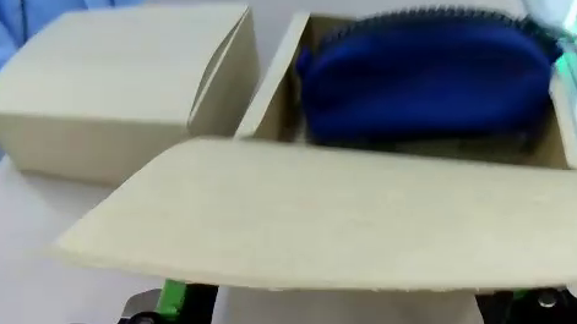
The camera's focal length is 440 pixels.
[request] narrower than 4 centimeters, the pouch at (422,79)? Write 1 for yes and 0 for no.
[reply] 0
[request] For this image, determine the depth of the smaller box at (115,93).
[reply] 33.6 centimeters.
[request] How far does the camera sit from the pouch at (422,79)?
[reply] 35.0 centimeters.
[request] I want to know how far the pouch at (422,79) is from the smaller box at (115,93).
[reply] 24.9 centimeters.
